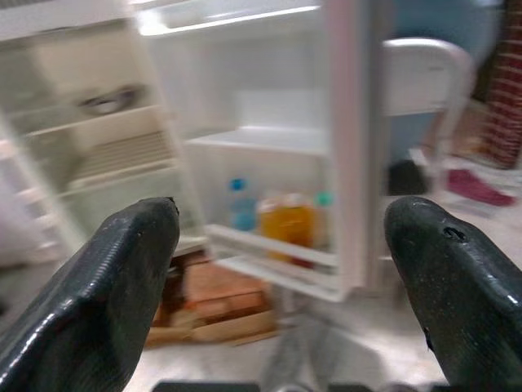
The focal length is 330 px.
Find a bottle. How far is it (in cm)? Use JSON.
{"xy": [243, 204], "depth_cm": 73.7}
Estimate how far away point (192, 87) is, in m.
0.649
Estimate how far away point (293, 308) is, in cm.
100.1
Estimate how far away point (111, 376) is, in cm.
6.5
